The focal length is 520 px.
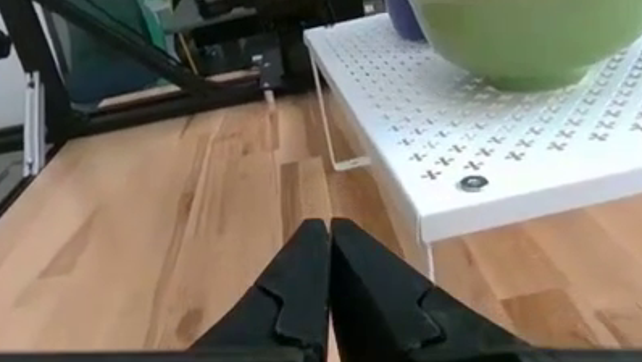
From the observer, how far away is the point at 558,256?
13.89 inches

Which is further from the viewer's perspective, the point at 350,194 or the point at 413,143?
the point at 350,194

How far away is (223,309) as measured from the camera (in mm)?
360

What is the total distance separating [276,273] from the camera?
3.08 inches

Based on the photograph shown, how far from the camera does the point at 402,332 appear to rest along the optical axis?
0.063m

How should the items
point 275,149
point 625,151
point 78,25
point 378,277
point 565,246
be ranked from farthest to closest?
point 78,25
point 275,149
point 565,246
point 625,151
point 378,277

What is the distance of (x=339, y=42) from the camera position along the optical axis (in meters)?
0.402

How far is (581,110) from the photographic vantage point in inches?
8.90

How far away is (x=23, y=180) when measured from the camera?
641 mm

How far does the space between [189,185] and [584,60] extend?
0.409 metres

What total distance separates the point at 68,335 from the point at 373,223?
23.9 centimetres

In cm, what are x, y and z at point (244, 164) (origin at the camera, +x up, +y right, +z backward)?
(1.9, -8.5, -56.6)

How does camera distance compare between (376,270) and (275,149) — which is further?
(275,149)

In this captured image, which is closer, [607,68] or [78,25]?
[607,68]

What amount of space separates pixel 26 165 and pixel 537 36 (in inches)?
25.88

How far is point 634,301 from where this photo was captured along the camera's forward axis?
1.015 feet

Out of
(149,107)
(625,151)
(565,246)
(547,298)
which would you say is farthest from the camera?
(149,107)

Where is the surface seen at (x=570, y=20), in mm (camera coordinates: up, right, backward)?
(62, 96, -205)

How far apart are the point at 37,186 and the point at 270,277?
2.092ft

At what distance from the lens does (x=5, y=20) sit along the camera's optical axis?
25.82 inches

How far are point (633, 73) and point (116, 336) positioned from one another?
1.114ft

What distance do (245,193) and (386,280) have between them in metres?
0.436

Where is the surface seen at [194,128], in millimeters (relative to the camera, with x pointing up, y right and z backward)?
(71, -173, -697)
